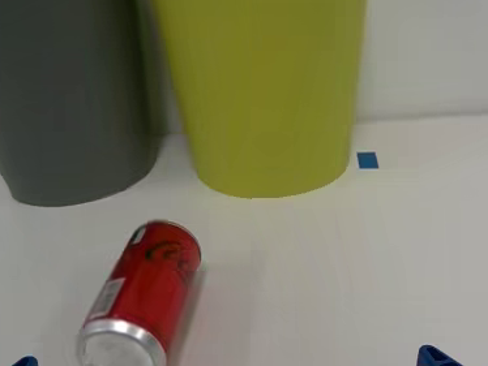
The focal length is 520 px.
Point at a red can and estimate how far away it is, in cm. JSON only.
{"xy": [142, 319], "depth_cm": 27.8}
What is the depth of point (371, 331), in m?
0.319
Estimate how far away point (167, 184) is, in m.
0.519
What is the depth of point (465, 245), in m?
0.385
